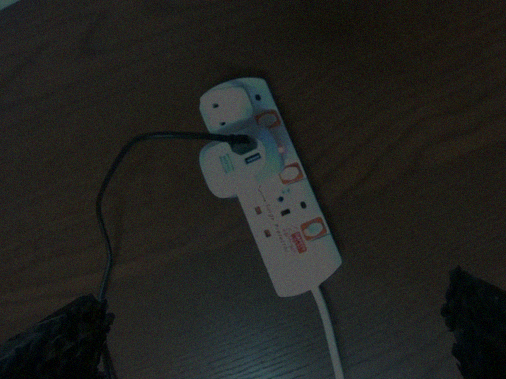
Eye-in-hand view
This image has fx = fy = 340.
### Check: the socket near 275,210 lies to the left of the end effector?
No

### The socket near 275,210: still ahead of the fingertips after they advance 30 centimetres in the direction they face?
No

